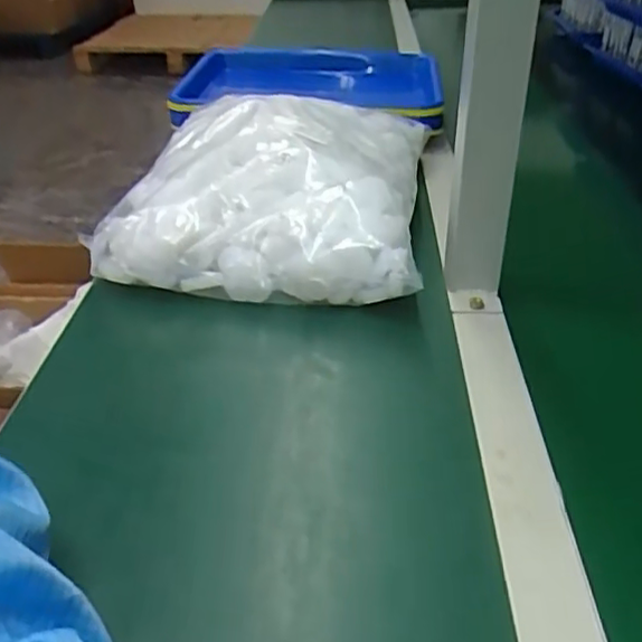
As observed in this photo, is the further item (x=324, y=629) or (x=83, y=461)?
(x=83, y=461)

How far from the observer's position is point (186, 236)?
53.4cm

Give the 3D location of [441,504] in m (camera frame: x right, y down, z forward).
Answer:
(0.067, 0.103, 0.384)

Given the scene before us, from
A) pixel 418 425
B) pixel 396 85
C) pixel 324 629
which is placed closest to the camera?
pixel 324 629

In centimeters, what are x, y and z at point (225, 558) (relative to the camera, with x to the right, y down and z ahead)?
(-4.9, 12.2, 35.4)

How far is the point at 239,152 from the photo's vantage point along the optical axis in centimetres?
57.2

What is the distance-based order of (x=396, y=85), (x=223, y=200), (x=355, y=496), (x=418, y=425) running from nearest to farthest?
(x=355, y=496) → (x=418, y=425) → (x=223, y=200) → (x=396, y=85)

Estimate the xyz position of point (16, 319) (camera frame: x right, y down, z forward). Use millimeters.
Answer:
(-407, -2, 919)

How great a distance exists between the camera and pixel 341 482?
0.392 metres

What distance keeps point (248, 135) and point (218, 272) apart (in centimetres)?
14.3

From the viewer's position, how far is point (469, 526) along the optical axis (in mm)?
374

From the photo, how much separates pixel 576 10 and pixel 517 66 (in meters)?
1.312

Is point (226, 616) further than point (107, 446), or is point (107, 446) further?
point (107, 446)

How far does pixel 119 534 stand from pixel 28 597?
0.382 feet

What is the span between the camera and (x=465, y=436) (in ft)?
1.382

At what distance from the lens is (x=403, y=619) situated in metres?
0.332

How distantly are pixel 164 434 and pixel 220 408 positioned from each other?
4.0 cm

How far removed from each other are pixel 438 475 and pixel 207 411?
0.507 ft

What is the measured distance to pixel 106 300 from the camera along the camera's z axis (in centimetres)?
54.1

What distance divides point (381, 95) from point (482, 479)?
68.7 cm

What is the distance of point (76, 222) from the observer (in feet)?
6.271

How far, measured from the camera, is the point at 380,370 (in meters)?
0.483

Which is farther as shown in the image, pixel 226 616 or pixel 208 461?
pixel 208 461
